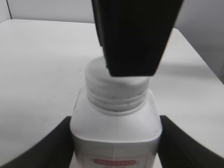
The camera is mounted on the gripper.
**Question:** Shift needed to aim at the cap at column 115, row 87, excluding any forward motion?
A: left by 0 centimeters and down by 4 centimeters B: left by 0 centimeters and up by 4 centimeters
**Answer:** B

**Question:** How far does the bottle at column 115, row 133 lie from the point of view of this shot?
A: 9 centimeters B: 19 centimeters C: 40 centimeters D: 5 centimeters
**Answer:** A

